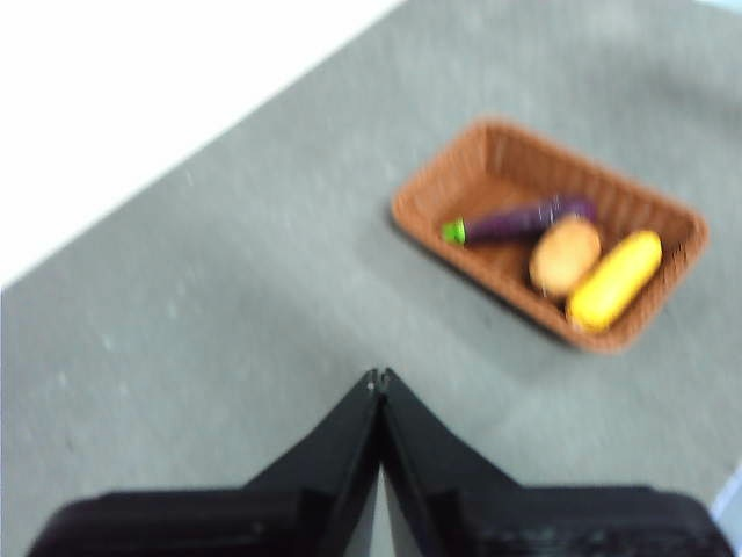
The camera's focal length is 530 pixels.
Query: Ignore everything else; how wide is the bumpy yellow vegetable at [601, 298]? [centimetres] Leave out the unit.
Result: 5
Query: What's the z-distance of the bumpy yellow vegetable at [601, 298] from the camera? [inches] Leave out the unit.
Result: 20
